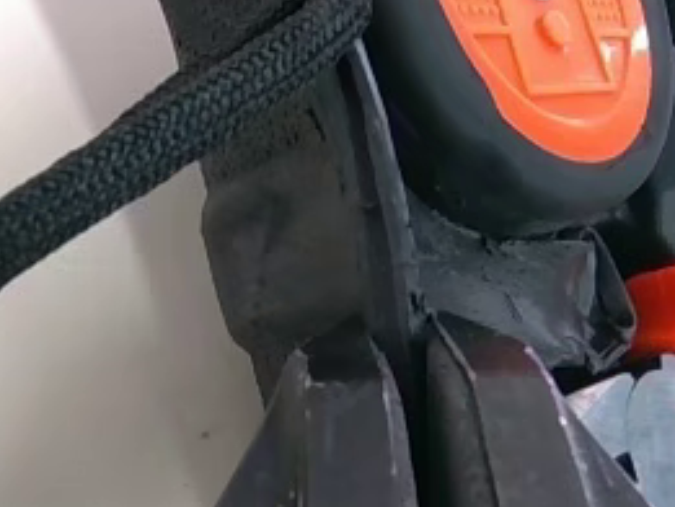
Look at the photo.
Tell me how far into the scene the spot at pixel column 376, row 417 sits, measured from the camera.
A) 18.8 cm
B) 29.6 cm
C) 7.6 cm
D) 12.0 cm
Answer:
C
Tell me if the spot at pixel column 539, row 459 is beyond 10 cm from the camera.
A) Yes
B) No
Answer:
B
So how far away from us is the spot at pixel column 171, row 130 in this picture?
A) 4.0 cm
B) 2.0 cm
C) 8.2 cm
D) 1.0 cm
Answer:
C
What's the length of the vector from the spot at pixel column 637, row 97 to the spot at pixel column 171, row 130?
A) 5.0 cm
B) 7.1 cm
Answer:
B
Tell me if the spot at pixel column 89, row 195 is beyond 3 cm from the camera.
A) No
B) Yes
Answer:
B
